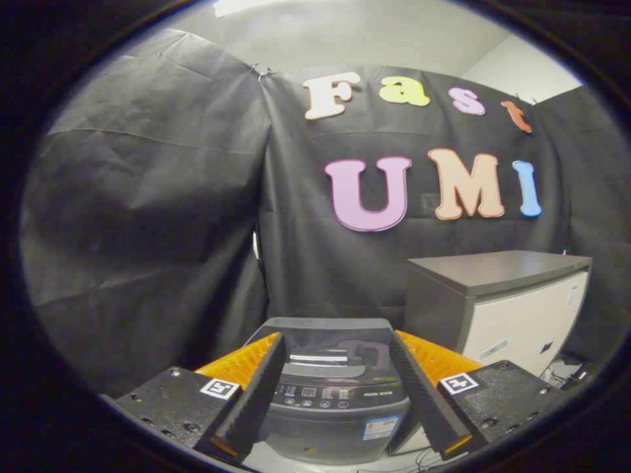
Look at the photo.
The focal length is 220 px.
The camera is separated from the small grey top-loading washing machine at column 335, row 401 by 0.279 m.
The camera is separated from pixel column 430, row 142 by 0.517 m.
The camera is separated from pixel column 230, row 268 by 0.563 m.
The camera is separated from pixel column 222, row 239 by 0.547 m.
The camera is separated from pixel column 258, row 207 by 0.651 m.
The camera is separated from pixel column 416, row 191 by 0.531 m.
